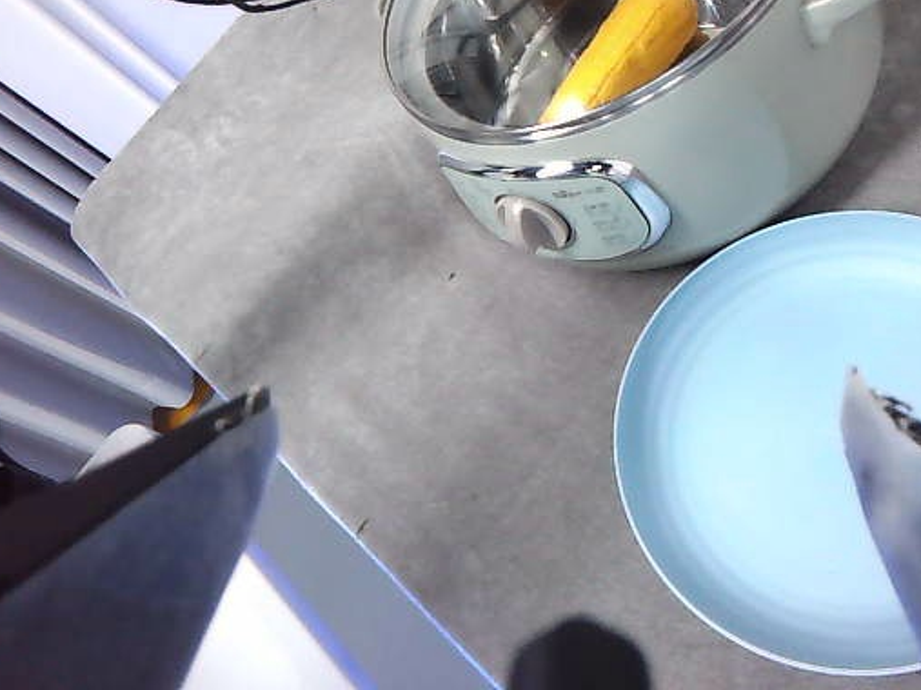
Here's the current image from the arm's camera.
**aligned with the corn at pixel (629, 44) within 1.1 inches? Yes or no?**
no

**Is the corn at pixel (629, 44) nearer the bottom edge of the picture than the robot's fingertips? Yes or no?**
no

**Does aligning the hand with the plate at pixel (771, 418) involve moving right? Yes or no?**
yes

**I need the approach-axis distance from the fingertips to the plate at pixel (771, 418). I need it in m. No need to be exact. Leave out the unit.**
0.21

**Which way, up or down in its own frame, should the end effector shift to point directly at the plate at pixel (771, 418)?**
down

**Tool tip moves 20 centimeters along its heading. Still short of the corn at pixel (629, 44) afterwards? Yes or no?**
yes

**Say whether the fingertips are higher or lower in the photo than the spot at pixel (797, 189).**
lower

